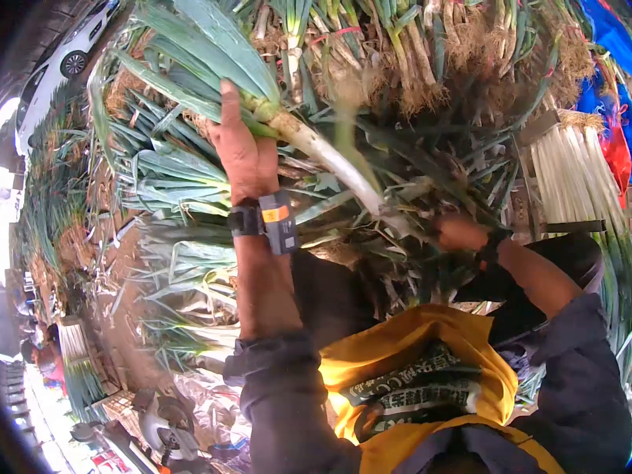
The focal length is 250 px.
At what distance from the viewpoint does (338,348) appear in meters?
0.36

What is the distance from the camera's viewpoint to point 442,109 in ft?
1.85

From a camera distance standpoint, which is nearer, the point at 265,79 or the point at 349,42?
the point at 265,79

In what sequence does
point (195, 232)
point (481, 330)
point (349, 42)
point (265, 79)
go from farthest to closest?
point (195, 232)
point (349, 42)
point (481, 330)
point (265, 79)

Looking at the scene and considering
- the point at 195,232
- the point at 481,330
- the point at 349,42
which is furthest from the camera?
the point at 195,232

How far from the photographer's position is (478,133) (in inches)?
26.31

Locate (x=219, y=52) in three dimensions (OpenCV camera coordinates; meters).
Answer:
(-0.125, -0.226, 0.218)

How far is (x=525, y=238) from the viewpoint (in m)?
0.64

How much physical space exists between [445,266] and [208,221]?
722mm

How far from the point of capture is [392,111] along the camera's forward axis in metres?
0.62

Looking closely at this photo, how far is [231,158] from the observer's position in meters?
0.27

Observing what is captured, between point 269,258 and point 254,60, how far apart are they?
0.25m

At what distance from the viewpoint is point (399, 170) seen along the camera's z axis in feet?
2.06

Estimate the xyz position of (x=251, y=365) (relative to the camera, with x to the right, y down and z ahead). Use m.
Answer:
(-0.076, 0.145, 0.244)

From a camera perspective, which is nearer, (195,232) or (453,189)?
(453,189)

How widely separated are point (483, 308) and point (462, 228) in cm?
49.5

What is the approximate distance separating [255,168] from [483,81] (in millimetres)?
826

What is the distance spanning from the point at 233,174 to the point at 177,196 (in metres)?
0.53

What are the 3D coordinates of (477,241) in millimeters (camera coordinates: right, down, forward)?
(293, 10, 373)

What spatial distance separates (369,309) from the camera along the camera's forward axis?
2.251 ft

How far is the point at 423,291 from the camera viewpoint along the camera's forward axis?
65.5 centimetres

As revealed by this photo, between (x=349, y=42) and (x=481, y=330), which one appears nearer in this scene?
(x=481, y=330)

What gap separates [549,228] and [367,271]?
558 mm
